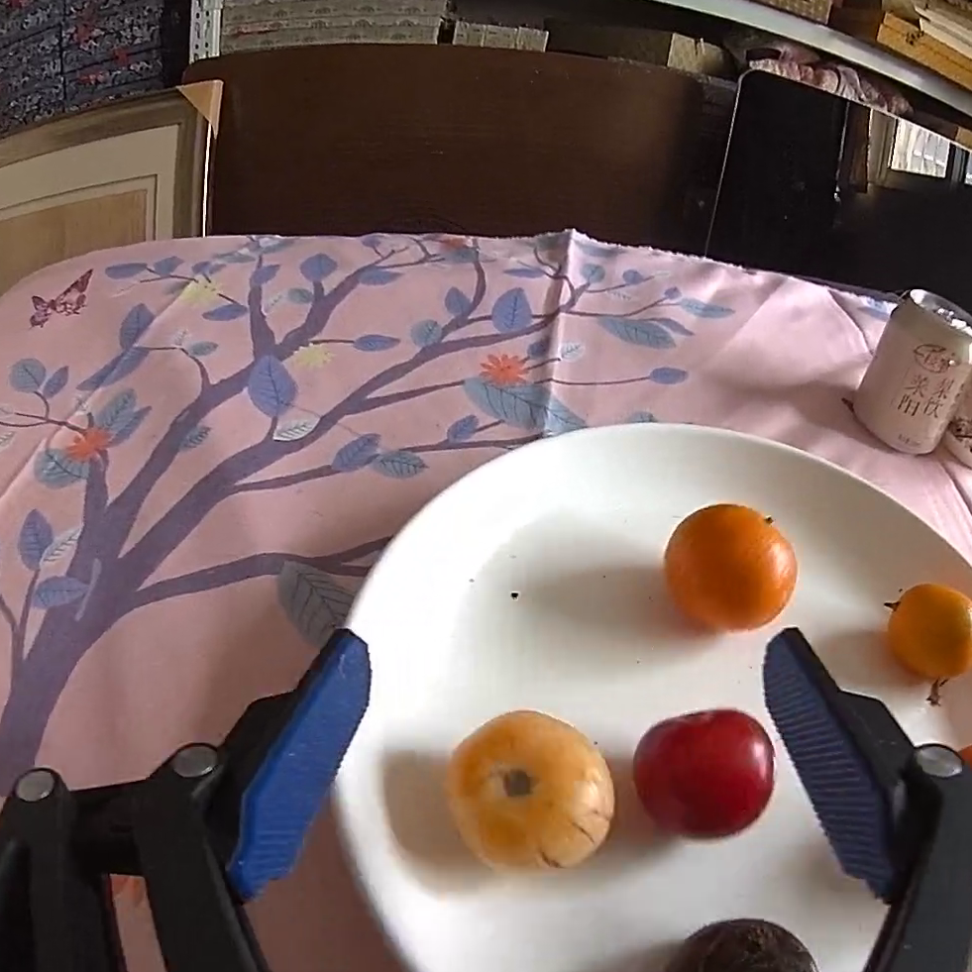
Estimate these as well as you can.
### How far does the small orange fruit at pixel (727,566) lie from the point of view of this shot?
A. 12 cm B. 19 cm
B. 19 cm

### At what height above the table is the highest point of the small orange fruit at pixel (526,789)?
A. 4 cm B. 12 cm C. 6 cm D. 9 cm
A. 4 cm

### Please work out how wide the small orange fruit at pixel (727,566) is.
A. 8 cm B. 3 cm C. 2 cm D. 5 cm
D. 5 cm

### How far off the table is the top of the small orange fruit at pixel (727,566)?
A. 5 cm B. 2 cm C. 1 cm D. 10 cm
A. 5 cm

